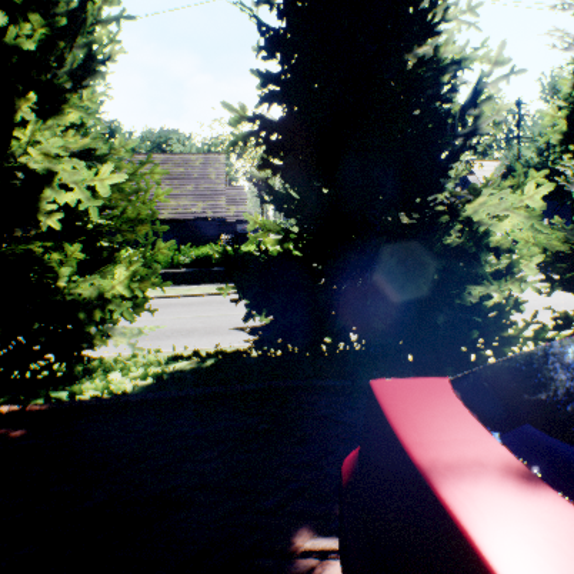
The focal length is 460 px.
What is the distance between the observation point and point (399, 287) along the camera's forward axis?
5.39 metres

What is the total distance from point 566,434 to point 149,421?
12.7ft

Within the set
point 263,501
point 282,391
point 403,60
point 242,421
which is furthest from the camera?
point 403,60

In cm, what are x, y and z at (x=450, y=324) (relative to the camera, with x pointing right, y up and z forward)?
(217, -48, 595)

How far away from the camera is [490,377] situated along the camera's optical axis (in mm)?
2186

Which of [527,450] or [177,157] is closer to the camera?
[527,450]

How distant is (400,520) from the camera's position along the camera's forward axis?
5.31 ft

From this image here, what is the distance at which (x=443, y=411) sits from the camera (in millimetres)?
1947

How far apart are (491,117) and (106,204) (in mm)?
5525

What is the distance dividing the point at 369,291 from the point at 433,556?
4.64 meters

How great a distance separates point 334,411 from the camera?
502cm

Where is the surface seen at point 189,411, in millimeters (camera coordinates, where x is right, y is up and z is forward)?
(-969, -1234, 4895)

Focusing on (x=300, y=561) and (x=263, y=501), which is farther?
(x=263, y=501)

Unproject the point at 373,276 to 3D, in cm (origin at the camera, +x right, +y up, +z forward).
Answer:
(109, 15, 568)

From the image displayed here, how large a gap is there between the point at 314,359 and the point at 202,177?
24.5m

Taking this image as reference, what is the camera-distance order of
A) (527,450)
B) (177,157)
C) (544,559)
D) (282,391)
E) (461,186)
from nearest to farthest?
1. (544,559)
2. (527,450)
3. (282,391)
4. (177,157)
5. (461,186)

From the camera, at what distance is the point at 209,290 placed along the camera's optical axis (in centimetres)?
2134

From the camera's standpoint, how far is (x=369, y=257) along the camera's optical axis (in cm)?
534

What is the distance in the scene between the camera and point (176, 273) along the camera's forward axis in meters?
23.7

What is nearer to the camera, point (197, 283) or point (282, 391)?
point (282, 391)

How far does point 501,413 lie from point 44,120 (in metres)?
6.63

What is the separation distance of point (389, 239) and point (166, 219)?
829 inches

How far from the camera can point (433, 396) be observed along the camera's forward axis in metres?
2.13
